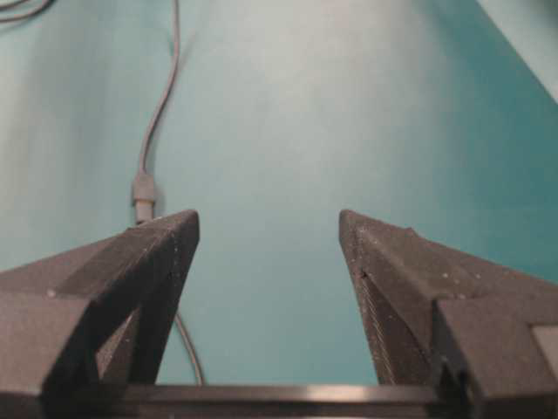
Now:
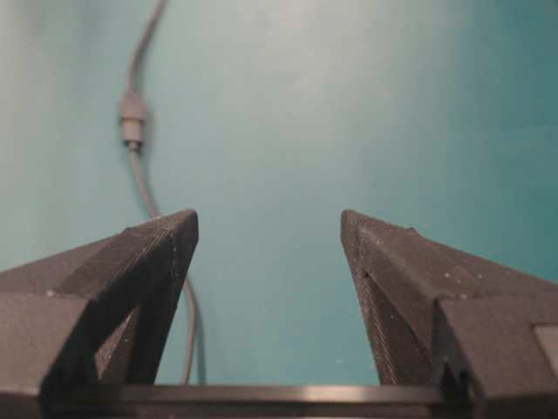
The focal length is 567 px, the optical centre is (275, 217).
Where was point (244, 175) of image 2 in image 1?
[250, 252]
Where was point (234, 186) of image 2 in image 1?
[240, 263]
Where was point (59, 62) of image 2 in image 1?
[75, 146]
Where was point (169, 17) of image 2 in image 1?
[177, 101]
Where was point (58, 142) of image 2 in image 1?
[75, 224]
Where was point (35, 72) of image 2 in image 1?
[53, 156]
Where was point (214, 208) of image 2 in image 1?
[222, 285]
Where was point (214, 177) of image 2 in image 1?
[221, 255]
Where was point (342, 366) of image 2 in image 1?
out of view
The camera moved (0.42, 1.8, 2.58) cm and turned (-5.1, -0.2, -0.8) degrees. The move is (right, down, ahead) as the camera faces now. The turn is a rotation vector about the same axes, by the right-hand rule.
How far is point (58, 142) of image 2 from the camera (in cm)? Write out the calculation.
In image 1: (75, 224)
Lens distortion: small
With the camera's turn undone = (75, 224) rotated by (5.1, 0.2, 0.8) degrees = (77, 171)
Disparity in y = 171 - 142 = 29 px
Pixels from centre = 171 - 217 = -46 px
Depth = (focal length * move down - pixels from centre * move ahead) / disparity = (567 * 1.8 - (-46) * 2.58) / 29 = (1020.6 - (-118.68)) / 29 = 1139.28 / 29 = 39.3 cm
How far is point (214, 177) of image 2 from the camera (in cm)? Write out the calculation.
In image 1: (221, 255)
Lens distortion: small
With the camera's turn undone = (221, 255) rotated by (5.1, 0.2, 0.8) degrees = (223, 204)
Disparity in y = 204 - 177 = 27 px
Pixels from centre = 204 - 217 = -13 px
Depth = (focal length * move down - pixels from centre * move ahead) / disparity = (567 * 1.8 - (-13) * 2.58) / 27 = (1020.6 - (-33.54)) / 27 = 1054.14 / 27 = 39.0 cm
